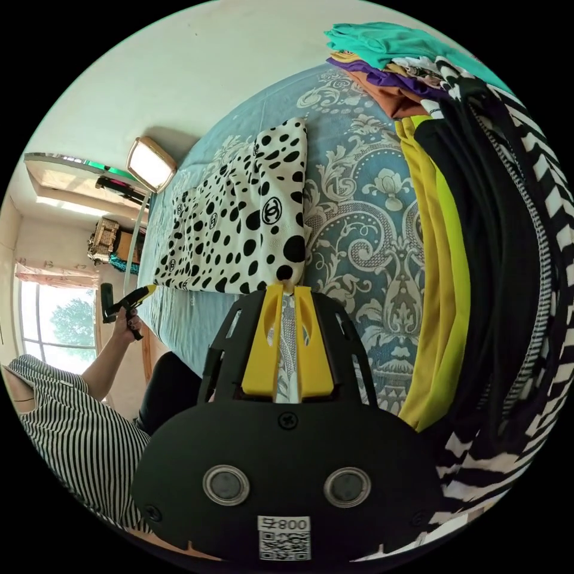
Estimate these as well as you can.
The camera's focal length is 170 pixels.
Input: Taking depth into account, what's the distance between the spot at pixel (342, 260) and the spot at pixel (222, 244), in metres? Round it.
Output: 0.28 metres
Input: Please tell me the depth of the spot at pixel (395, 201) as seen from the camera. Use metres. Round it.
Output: Around 0.18 metres.
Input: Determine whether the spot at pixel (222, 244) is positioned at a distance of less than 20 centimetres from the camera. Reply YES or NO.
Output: NO.
